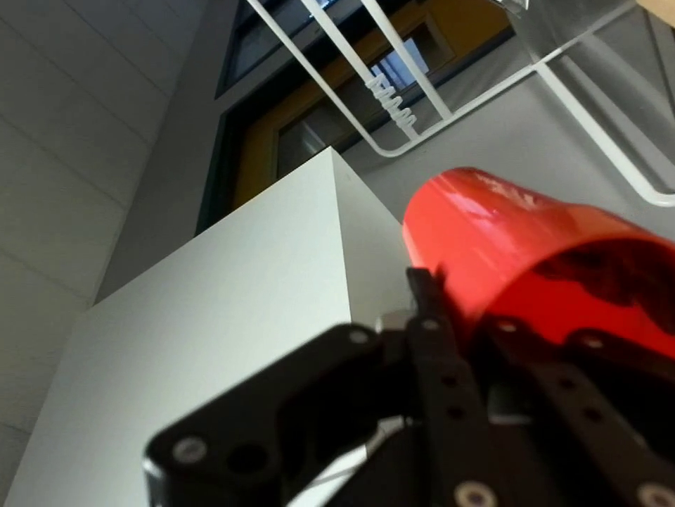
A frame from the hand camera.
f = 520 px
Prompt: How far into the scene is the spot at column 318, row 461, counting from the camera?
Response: Depth: 4.4 inches.

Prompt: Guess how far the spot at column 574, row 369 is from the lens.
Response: Maybe 4.0 inches.

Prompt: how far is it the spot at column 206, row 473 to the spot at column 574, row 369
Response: Roughly 2.8 inches.

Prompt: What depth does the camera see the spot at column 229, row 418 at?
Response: 3.7 inches from the camera.

